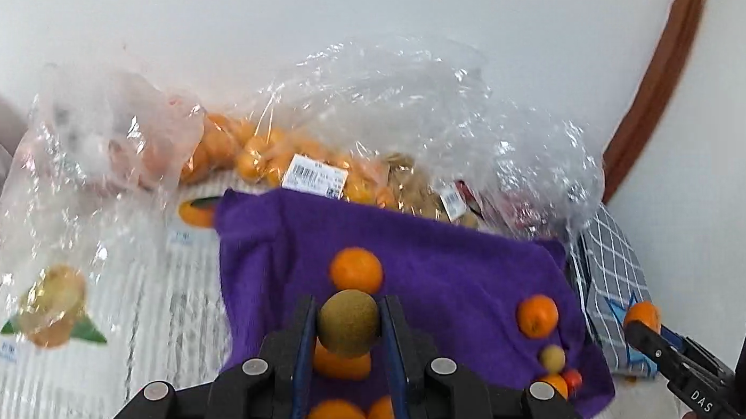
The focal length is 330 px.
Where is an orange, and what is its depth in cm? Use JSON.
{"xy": [354, 268], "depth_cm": 23.8}
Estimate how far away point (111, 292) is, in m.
0.18
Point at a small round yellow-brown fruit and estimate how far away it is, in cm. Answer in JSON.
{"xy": [348, 318], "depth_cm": 10.7}
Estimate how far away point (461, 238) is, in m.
0.32
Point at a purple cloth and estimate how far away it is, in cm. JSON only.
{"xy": [460, 285], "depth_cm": 30.1}
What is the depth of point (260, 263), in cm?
20.7
